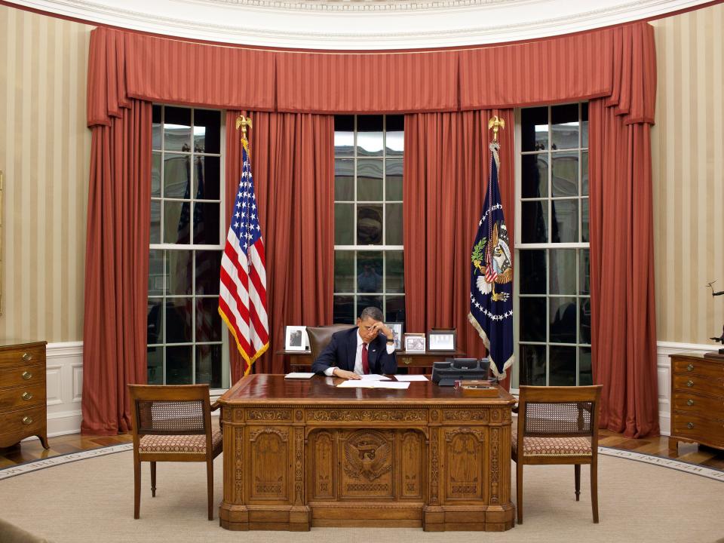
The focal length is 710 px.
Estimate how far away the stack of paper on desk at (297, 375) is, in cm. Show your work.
Edges: (284, 375), (313, 375)
Physical size ≈ 20.3 cm
Size in the image = 313 - 284 = 29 px
Depth = focal length · physical size / size in the image = 710 · 20.3 / 29 = 497.0 cm
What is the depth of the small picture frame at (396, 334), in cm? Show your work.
Edges: (396, 322), (396, 350)
Physical size ≈ 26.1 cm
Size in the image = 350 - 322 = 28 px
Depth = focal length · physical size / size in the image = 710 · 26.1 / 28 = 661.8 cm
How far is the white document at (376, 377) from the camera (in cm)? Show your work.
Edges: (361, 377), (391, 378)
Physical size ≈ 21.3 cm
Size in the image = √((391 - 361)² + (378 - 377)²) = 30 px
Depth = focal length · physical size / size in the image = 710 · 21.3 / 30 = 504.1 cm
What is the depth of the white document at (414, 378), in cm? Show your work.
Edges: (395, 378), (427, 378)
Physical size ≈ 22.1 cm
Size in the image = 427 - 395 = 32 px
Depth = focal length · physical size / size in the image = 710 · 22.1 / 32 = 490.3 cm
